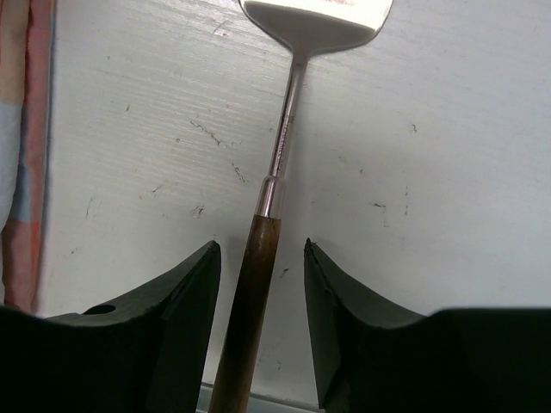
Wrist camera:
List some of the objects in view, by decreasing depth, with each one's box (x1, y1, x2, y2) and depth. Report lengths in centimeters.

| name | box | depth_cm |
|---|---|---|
| metal spatula | [209, 0, 393, 413] | 12.9 |
| striped cloth | [0, 0, 53, 312] | 12.8 |

